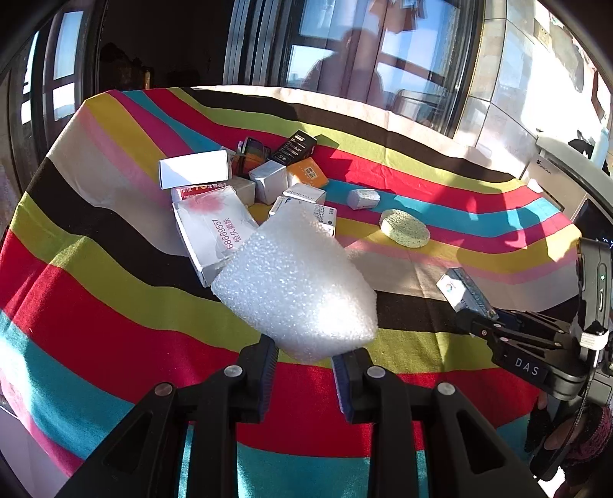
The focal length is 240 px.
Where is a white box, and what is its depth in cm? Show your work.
Location: (269, 177)
Opposite edges: (255, 186), (287, 176)
Span in the image = √((287 - 255)² + (186 - 176)²) = 34 px
Real span ≈ 4.4 cm
Depth = focal length × real span / span in the image = 240 × 4.4 / 34 = 31.1 cm
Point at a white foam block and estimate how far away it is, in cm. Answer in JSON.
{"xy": [292, 282], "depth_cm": 8.3}
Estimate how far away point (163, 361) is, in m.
0.138
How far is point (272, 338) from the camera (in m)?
0.099
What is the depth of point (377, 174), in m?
0.403
